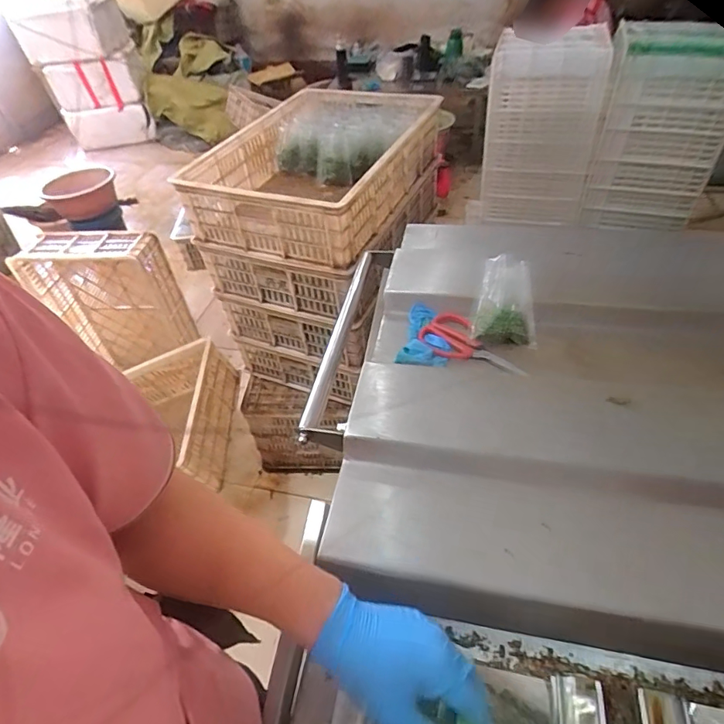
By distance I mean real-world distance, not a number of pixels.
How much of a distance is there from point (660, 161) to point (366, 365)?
1.269 meters

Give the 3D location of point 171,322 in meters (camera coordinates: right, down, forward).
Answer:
(-0.755, -0.155, 1.889)

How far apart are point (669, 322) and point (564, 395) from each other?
26.3cm

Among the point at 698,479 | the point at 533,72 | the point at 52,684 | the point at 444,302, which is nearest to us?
the point at 52,684

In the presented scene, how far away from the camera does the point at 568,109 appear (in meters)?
1.424

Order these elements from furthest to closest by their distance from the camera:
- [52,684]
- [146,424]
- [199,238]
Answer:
[199,238] → [146,424] → [52,684]

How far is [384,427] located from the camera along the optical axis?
23.61 inches

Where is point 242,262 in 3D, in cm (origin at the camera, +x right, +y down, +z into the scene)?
(-30.6, -25.5, 122.4)

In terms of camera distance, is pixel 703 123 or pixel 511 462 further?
pixel 703 123

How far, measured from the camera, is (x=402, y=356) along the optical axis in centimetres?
68.3

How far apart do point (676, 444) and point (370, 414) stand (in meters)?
0.355

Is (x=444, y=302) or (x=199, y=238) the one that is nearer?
(x=444, y=302)

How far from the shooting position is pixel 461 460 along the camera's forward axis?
1.830ft

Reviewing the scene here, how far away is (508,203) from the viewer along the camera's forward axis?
5.467 feet

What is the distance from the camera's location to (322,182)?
1.421 m

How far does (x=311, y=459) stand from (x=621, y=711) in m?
1.210

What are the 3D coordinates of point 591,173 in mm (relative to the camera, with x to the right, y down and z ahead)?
(710, -583, 1478)

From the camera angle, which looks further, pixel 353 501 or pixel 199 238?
pixel 199 238

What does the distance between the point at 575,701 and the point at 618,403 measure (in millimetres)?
324

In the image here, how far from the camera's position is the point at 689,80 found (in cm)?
123.3

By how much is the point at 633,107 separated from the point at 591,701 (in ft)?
4.707

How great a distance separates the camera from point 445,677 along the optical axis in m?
0.348

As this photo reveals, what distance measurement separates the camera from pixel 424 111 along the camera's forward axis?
1344mm
